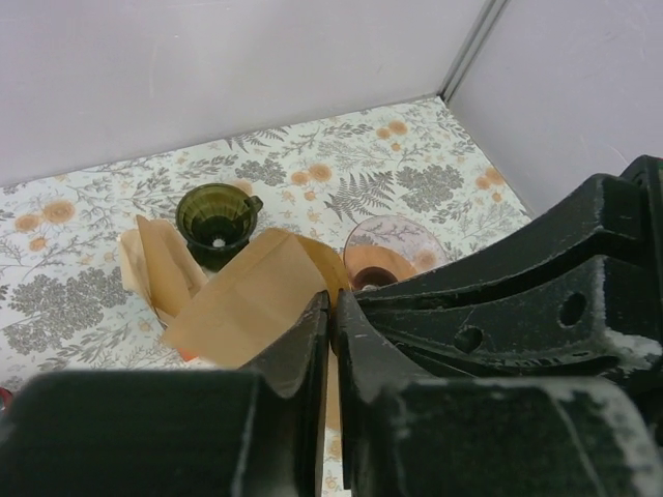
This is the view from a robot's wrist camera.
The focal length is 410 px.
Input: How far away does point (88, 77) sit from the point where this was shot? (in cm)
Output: 51.6 cm
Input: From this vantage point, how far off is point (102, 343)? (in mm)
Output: 512 mm
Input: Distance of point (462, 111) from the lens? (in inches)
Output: 36.5 in
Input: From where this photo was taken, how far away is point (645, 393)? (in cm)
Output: 8.3 cm
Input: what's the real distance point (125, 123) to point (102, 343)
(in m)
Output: 0.319 m
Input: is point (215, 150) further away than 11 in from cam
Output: yes
